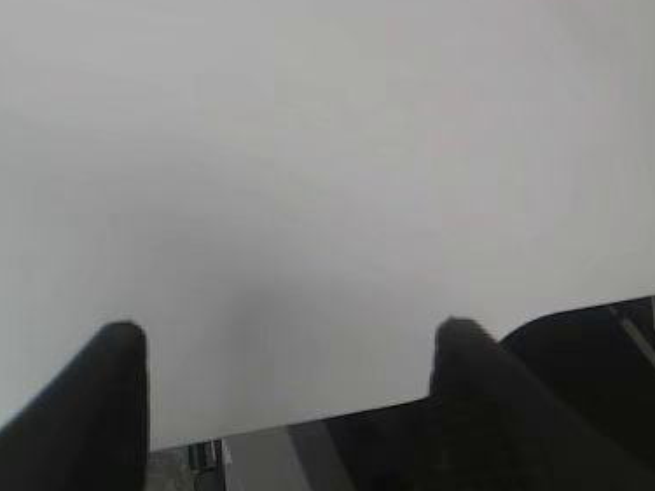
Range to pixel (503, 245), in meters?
0.355 m

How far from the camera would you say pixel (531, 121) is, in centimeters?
35.0 cm

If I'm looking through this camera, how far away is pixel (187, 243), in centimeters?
33.1 cm

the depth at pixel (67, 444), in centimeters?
8.7 cm

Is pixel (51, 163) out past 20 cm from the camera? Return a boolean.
True

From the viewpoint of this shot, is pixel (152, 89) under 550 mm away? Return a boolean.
True

